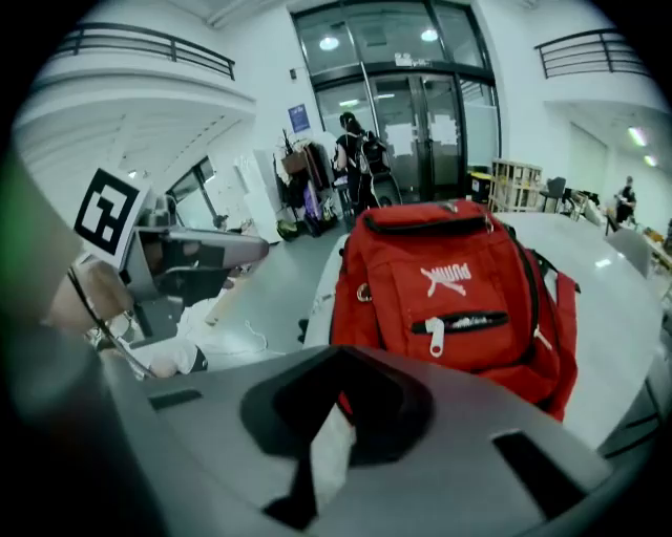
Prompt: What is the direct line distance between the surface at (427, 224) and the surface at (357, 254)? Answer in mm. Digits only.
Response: 141

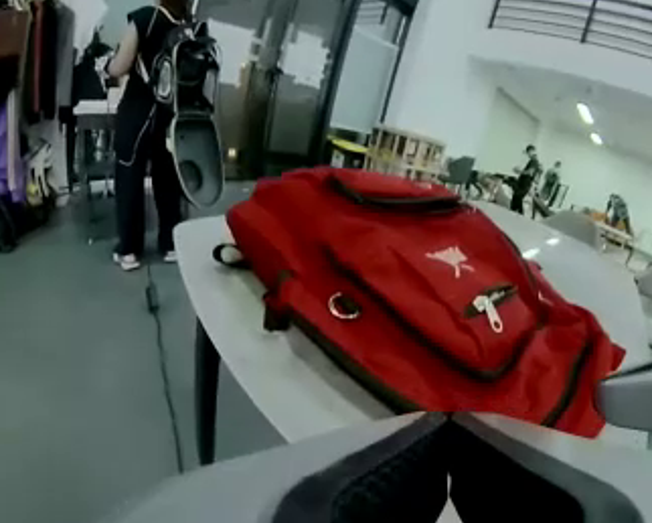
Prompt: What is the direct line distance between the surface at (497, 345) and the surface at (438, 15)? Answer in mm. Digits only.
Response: 4555

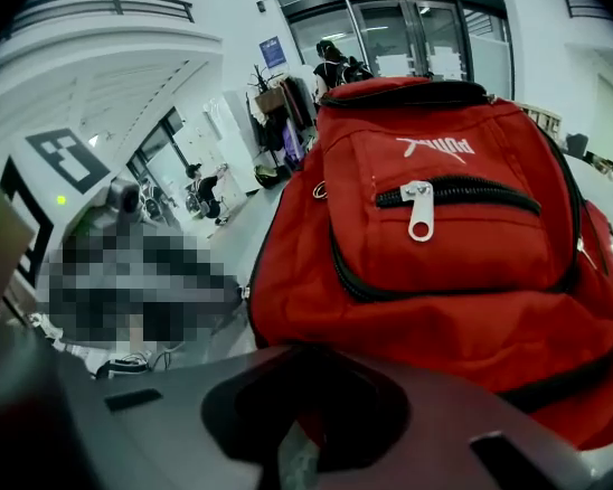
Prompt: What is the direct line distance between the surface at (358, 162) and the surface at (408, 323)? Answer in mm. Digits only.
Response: 120

